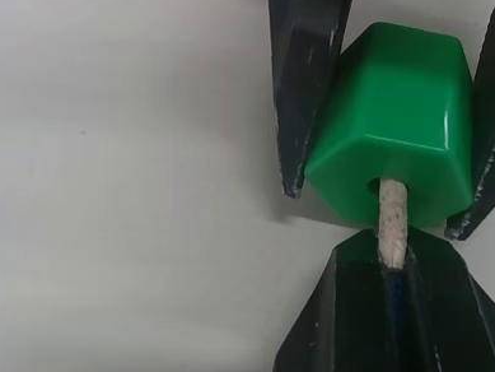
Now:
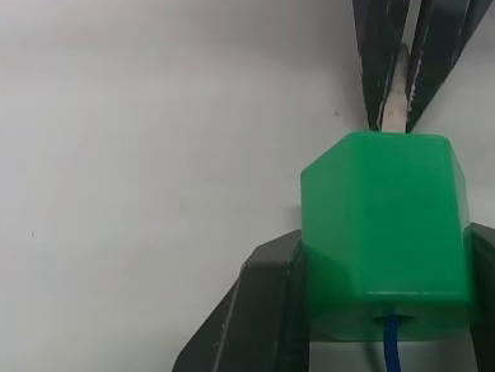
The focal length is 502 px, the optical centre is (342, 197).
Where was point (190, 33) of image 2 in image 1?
[259, 1]
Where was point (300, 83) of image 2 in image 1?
hidden
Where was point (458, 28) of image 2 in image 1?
moved
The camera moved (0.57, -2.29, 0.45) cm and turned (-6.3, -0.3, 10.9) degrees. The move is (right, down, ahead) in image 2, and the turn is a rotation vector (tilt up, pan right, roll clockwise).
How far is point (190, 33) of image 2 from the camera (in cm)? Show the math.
Match in image 1: (259, 1)
Lens distortion: small
With the camera's turn undone = (259, 1) rotated by (6.3, 0.3, -10.9) degrees = (215, -45)
Shift in y = -45 - 33 = -78 px
Pixels from centre = -45 - 197 = -242 px
Depth = (focal length × move down - pixels from centre × move ahead) / shift = (502 × (-2.29) - (-242) × 0.45) / (-78) = (-1149.58 - (-108.9)) / (-78) = -1040.68 / (-78) = 13.3 cm
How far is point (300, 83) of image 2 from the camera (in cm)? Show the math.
Match in image 1: hidden, so can't triangulate
Estimated depth ≈ 12.4 cm
